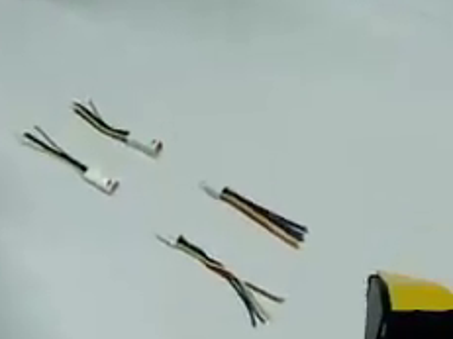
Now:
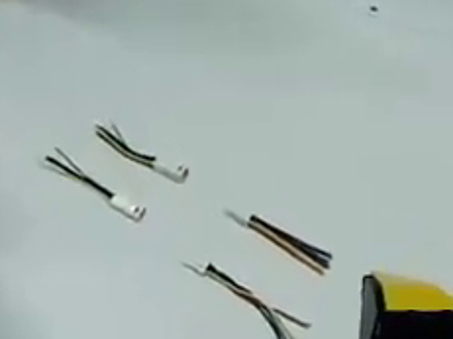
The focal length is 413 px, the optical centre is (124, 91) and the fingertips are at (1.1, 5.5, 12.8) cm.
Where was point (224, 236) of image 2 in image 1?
[196, 208]
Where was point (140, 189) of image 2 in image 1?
[113, 162]
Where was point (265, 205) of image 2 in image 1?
[239, 179]
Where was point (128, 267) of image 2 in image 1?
[100, 240]
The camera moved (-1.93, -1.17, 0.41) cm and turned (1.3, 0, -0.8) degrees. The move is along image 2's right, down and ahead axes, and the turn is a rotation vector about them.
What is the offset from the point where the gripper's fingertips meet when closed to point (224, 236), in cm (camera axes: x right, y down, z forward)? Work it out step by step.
Match in image 1: (196, 208)
Lens distortion: too large to triangulate
Depth by eye ≈ 26.6 cm
Right of the camera ≈ 6.9 cm
Down from the camera ≈ 9.9 cm
From the fingertips = (right, down, depth) − fingertips = (6.9, 9.9, 26.6) − (1.1, 5.5, 12.8) = (5.8, 4.4, 13.8) cm
If I closed now, would that point be between the fingertips? no
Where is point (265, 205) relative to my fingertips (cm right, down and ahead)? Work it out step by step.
Match in image 1: (239, 179)
Lens distortion: too large to triangulate
Depth by eye ≈ 27.9 cm
Right of the camera ≈ 10.2 cm
Down from the camera ≈ 8.3 cm
From the fingertips = (right, down, depth) − fingertips = (10.2, 8.3, 27.9) − (1.1, 5.5, 12.8) = (9.1, 2.8, 15.1) cm
If I closed now, would that point be between the fingertips? no
